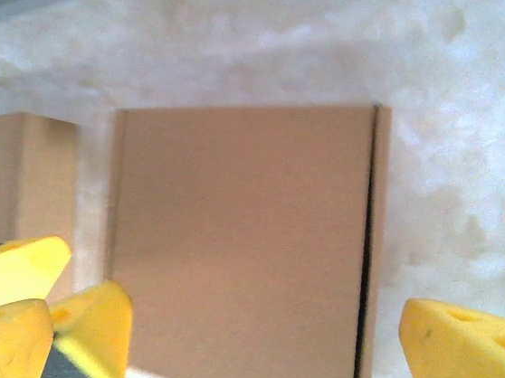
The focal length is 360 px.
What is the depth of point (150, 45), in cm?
27.3
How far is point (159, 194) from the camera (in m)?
0.201
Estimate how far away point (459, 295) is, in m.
0.186
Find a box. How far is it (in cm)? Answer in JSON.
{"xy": [242, 242], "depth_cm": 18.0}
